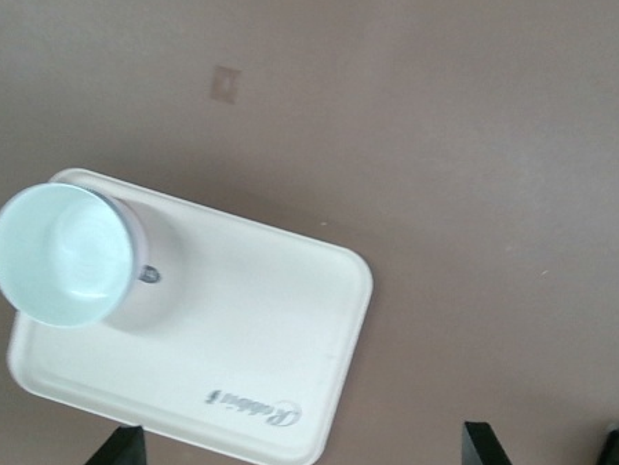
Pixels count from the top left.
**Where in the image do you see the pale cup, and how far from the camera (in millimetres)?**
[61, 253], 490 mm

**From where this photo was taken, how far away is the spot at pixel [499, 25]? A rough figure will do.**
The spot at pixel [499, 25] appears at a camera distance of 440 mm.

